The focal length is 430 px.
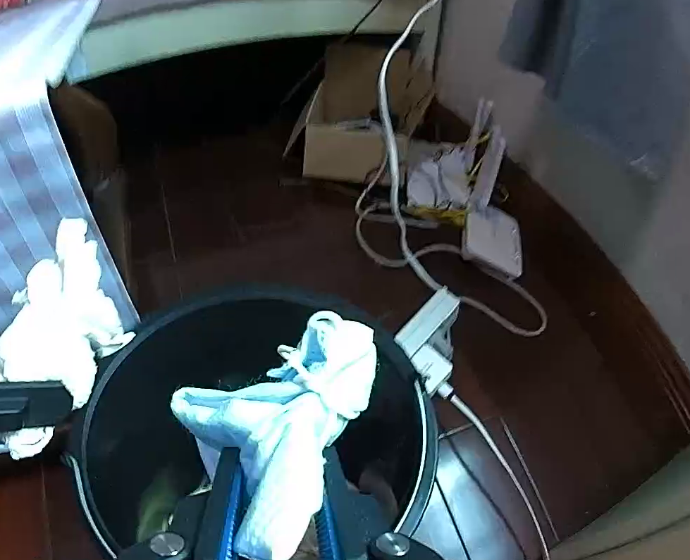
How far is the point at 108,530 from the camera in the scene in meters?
0.19

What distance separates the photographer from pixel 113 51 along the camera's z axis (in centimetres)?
63.2

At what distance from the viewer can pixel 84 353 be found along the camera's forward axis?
14.4 centimetres

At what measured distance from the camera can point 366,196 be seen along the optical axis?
2.671 ft

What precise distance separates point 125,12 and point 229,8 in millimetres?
190

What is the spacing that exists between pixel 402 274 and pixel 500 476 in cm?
34.1

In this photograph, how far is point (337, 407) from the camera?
0.360 ft

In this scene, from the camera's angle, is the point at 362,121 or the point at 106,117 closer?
the point at 106,117

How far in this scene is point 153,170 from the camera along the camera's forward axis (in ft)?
2.77

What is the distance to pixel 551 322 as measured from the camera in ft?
2.15

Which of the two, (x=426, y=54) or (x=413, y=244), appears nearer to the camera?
(x=413, y=244)

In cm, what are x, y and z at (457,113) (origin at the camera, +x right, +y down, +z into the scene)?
(27.6, -40.1, 95.7)

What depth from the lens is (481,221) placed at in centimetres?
73.0

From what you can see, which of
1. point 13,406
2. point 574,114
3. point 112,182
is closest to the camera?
point 13,406

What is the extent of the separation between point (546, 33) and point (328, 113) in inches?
22.31

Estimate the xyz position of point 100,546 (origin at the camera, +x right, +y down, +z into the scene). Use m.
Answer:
(-0.137, 0.150, 0.183)

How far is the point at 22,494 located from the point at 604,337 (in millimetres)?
916

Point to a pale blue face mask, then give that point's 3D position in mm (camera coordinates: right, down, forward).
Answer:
(291, 429), at (-12, 35, 98)
